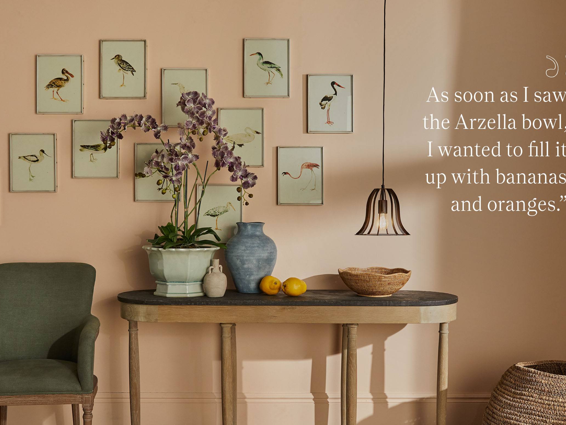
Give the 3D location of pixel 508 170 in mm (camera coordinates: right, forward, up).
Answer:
(1240, 2609, 231)

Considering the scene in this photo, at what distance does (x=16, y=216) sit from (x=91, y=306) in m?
0.64

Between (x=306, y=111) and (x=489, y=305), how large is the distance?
1463mm

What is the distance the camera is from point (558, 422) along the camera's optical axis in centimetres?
206

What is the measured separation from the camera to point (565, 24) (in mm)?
2592

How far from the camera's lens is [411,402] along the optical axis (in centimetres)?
262

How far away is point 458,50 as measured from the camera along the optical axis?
2607 millimetres

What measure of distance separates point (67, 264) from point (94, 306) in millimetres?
308

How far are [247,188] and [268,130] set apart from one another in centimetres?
37

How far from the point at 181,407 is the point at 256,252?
3.31 feet

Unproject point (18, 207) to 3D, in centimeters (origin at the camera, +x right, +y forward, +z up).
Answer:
(-144, 261, 2)

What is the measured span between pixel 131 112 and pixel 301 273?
1286mm

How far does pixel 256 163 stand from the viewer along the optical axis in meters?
2.60

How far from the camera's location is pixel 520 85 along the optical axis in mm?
2607

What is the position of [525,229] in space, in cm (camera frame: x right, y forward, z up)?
(133, 261, -10)

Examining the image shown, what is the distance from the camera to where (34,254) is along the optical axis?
2.61 meters

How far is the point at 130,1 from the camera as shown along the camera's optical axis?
103 inches

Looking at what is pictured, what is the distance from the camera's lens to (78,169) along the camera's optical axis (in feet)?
8.51
